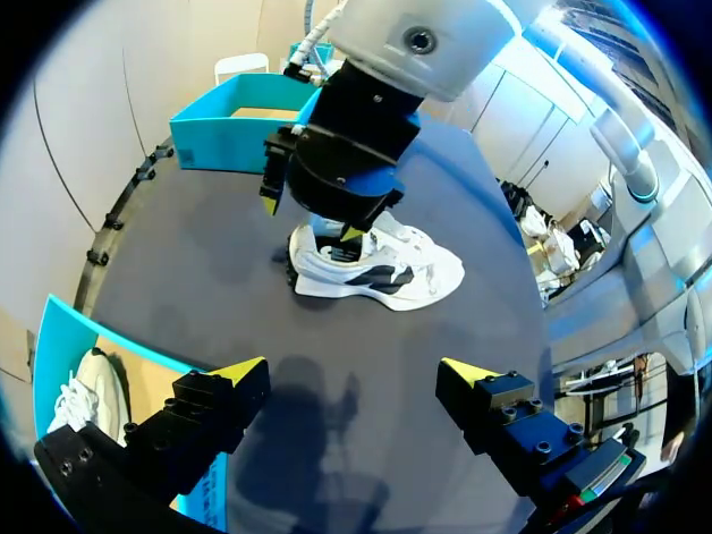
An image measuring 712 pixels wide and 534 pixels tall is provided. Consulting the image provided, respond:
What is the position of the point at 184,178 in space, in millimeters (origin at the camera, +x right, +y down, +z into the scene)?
(-397, -207, 423)

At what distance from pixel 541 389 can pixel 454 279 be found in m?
0.34

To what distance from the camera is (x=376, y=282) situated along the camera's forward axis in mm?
329

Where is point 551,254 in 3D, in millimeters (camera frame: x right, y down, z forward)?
(1974, -136, 1827)

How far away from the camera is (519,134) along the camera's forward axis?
1.65 meters

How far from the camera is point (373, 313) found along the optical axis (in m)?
0.37

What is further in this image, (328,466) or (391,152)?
(328,466)

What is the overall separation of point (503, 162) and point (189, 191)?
2623 mm

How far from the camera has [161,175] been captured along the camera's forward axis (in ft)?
1.36

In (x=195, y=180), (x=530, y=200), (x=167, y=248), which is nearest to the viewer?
(x=167, y=248)

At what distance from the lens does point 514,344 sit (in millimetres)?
394

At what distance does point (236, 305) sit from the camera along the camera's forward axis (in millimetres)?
323

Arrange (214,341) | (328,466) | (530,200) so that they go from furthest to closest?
(530,200)
(214,341)
(328,466)

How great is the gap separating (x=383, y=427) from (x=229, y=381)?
28.9cm

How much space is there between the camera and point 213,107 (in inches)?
18.39

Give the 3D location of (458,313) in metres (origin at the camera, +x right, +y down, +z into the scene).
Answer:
(0.186, 0.084, 0.401)

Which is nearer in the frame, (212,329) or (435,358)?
(212,329)

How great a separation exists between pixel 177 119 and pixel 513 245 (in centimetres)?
88.3

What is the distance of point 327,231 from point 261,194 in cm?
12.4

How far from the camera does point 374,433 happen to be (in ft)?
0.90

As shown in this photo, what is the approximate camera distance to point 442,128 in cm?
84.8

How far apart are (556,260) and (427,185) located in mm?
2151

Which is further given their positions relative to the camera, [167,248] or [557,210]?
[557,210]
